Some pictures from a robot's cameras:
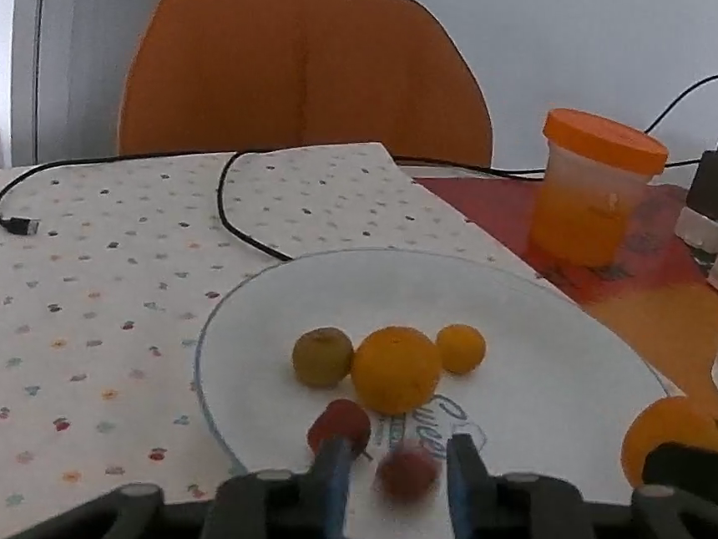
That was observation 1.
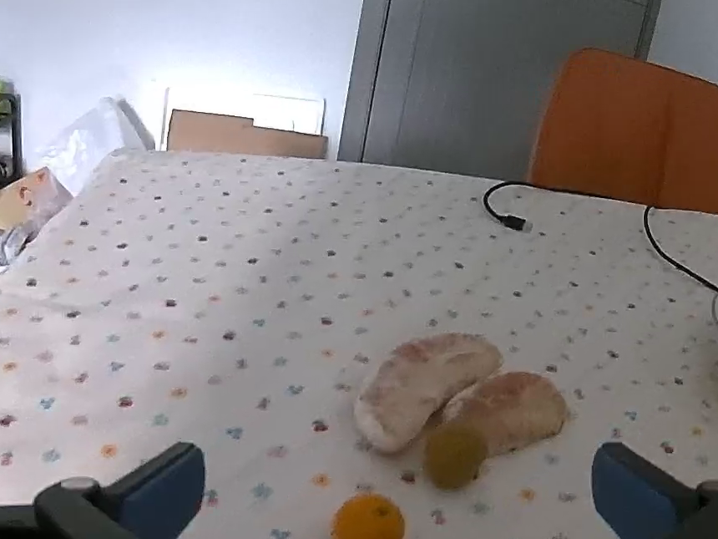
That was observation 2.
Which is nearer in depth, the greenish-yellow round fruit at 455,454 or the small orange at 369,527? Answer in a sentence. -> Between the greenish-yellow round fruit at 455,454 and the small orange at 369,527, the one closer to the camera is the small orange.
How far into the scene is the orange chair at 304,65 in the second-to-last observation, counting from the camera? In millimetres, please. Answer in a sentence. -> The camera is separated from the orange chair at 304,65 in the second-to-last observation by 734 mm.
